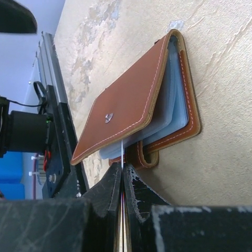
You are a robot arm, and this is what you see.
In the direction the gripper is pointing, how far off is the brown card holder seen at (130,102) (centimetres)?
Looks like 3 cm.
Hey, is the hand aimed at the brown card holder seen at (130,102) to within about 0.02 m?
No
